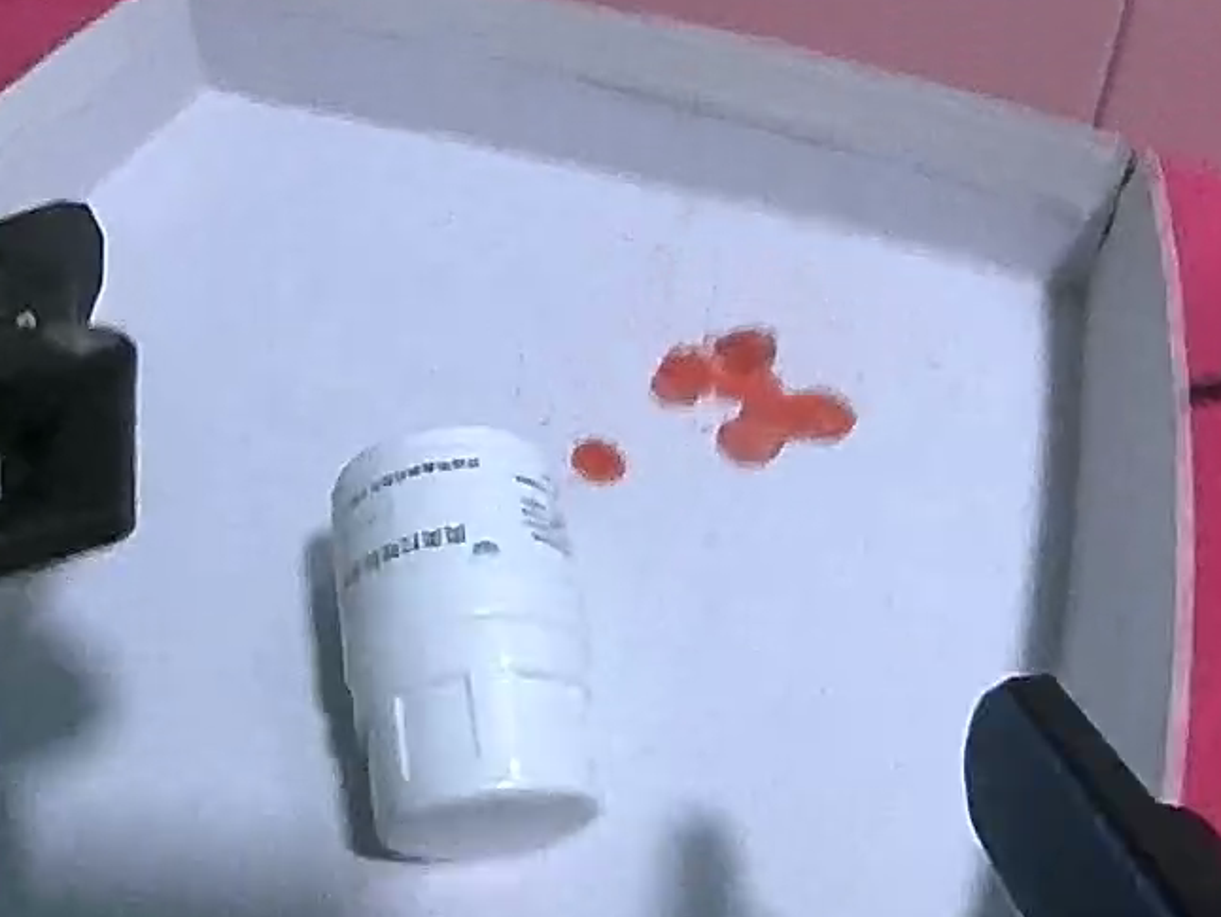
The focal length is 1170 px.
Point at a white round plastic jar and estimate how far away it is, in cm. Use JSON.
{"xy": [452, 562], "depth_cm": 16.1}
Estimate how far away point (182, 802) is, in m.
0.172
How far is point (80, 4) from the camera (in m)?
0.365
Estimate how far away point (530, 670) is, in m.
0.152
